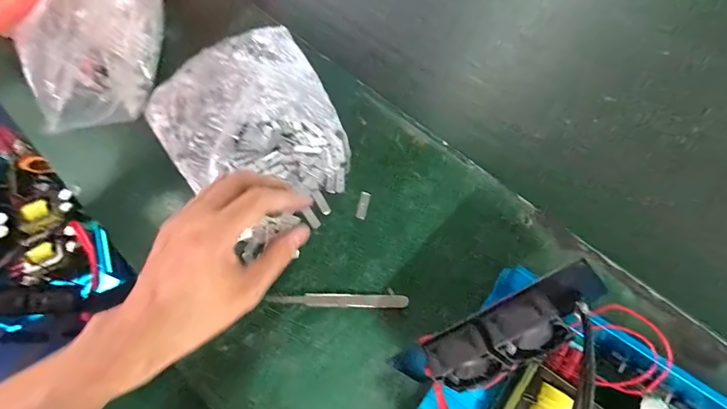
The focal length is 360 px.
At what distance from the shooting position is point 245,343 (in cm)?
30.2

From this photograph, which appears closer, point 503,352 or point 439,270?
point 503,352

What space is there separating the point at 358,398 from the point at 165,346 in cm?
14.6

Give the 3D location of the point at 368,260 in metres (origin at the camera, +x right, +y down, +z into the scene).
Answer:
(0.004, 0.049, 0.320)

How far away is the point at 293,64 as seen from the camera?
378 mm

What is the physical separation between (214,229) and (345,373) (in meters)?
0.157

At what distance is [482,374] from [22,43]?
18.56 inches

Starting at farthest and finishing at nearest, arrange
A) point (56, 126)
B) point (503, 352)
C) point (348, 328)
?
1. point (56, 126)
2. point (348, 328)
3. point (503, 352)

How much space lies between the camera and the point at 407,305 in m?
0.303

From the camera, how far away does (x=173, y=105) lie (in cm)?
36.4

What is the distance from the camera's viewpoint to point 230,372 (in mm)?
295

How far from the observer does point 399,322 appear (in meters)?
0.301

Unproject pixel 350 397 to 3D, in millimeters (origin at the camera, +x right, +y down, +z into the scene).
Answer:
(-10, 151, 284)

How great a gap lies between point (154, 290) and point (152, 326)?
2.2cm

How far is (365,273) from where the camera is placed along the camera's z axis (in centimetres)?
31.7

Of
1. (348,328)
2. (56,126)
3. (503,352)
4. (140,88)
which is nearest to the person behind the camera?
(503,352)

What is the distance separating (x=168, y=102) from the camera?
36.9 cm

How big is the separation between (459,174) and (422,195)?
0.040m

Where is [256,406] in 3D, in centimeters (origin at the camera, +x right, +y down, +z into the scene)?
(-8.5, 16.0, 28.7)

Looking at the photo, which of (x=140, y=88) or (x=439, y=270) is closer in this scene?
(x=439, y=270)

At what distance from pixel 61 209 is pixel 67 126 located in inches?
7.92

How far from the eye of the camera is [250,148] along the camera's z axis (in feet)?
1.170

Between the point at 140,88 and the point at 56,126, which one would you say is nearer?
the point at 56,126
